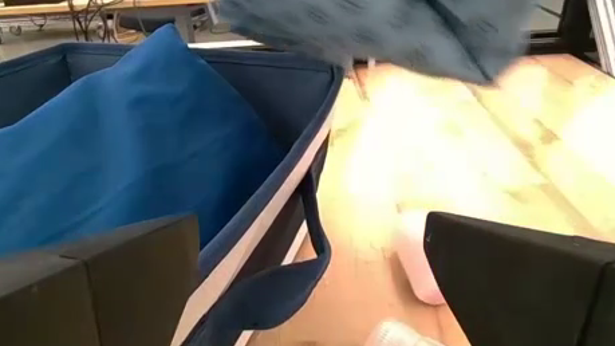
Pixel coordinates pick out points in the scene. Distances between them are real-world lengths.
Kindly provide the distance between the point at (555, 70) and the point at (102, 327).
Around 69.7 centimeters.
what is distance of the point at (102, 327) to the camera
Around 6.6 centimeters.
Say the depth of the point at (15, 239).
Around 19.0 centimeters.
